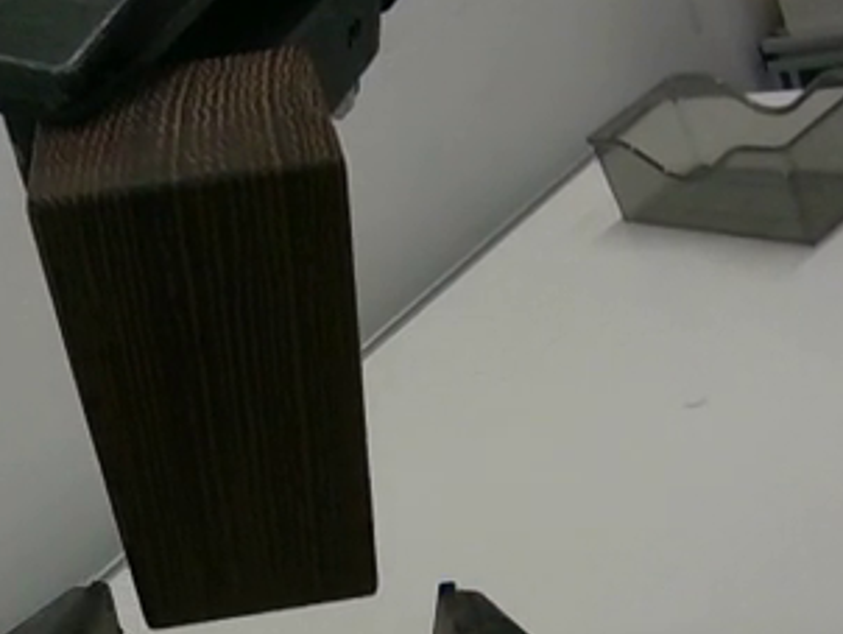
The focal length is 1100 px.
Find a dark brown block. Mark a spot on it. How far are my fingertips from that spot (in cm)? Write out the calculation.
Where the fingertips would meet: pixel (268, 620), depth ≈ 14.9 cm
Dark brown block: pixel (191, 210), depth ≈ 10.5 cm
Ahead = object depth - fingertip depth = 10.5 - 14.9 = -4.4 cm
Right of the fingertips ≈ -0.5 cm
Down from the fingertips ≈ -4.5 cm
Straight-line distance = sqrt(ahead^2 + right^2 + down^2) = sqrt((-4.4)^2 + (-0.5)^2 + (-4.5)^2) = 6.3 cm
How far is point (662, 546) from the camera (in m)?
0.478
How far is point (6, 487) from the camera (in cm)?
73.1
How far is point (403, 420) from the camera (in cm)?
67.7
